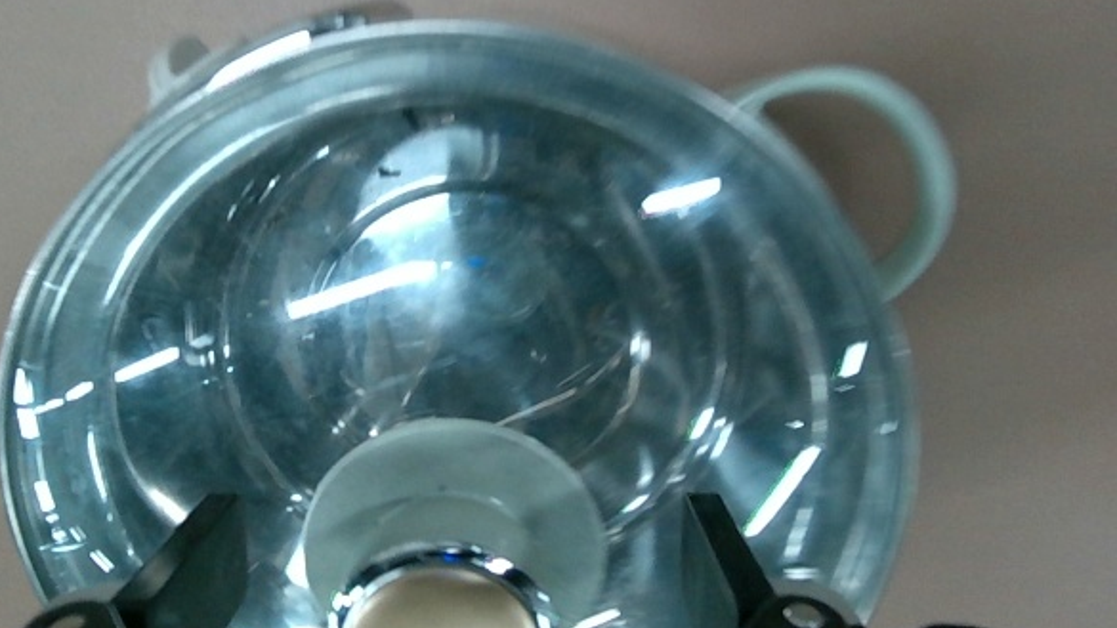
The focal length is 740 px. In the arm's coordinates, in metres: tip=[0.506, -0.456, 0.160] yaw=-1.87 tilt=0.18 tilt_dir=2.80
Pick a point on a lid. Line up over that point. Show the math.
Lid: at (468, 260)
Going straight down, the gripper lands at: (465, 509)
Error right in the image ≈ -0.004 m
Error up in the image ≈ 0.029 m
Image right, in the arm's axes = (cos(yaw), sin(yaw)) = (cos(-1.87), sin(-1.87)) = (-0.295, -0.956)
Image up, in the arm's axes = (-sin(yaw), cos(yaw)) = (0.956, -0.295)
Move = error right · image right + error up · image up = -0.004 · (-0.295, -0.956) + 0.029 · (0.956, -0.295) = (0.029, -0.005) m
Goal = tip + move = (0.506, -0.456) + (0.029, -0.005) = (0.535, -0.461) m
Distance to move = √(0.029² + (-0.005)²) = 0.029 m
Lined up before the move (within 0.02 m)? 0.029 ≥ 0.02, so no
